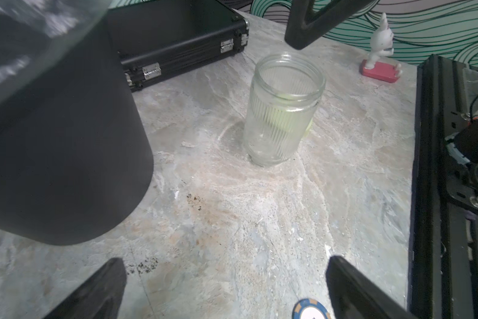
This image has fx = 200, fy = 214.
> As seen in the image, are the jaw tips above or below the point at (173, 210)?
Below.
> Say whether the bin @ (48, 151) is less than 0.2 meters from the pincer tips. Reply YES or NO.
YES.
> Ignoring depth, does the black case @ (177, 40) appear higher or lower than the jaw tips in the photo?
Higher.
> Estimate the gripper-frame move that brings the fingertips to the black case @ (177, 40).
0.092 meters left, 0.083 meters up, 0.375 meters forward.
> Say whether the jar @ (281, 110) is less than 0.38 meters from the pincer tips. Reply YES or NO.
YES.
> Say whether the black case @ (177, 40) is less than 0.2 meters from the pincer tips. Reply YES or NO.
NO.
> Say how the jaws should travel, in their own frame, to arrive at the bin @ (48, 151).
0.122 meters left, 0.023 meters up, 0.062 meters forward.
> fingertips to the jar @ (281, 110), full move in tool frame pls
0.062 meters right, 0.020 meters up, 0.156 meters forward.
